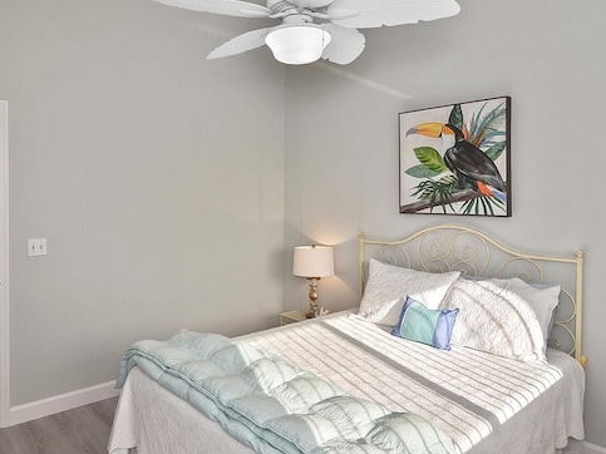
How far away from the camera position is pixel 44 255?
120 inches

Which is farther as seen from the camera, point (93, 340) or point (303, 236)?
point (303, 236)

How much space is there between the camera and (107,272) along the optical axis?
3.36 meters

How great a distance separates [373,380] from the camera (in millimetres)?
2295

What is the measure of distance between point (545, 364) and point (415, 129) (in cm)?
174

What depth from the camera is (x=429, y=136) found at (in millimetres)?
3402

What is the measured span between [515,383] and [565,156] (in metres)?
1.35

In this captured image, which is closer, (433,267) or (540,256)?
(540,256)

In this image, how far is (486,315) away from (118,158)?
2.64 metres

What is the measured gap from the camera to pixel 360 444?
1.52 metres

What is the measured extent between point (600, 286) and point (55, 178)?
132 inches

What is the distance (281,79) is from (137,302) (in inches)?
95.3

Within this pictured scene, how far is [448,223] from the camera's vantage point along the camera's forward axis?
3382 millimetres

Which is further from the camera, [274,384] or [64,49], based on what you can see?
[64,49]

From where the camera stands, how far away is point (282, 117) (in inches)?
178

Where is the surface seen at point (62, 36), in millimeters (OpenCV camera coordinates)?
(-1599, -1261, 3091)

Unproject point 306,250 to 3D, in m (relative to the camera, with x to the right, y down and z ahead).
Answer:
(0.03, 0.19, 3.97)

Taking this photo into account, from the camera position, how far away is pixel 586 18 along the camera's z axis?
2.76 m

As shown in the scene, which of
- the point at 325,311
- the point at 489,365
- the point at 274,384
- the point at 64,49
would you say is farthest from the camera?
the point at 325,311

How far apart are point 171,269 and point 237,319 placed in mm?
845

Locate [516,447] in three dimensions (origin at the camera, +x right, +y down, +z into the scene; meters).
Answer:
(0.87, 0.91, 2.01)

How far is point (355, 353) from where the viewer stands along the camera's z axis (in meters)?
2.67

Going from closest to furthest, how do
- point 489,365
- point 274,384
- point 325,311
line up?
point 274,384 < point 489,365 < point 325,311
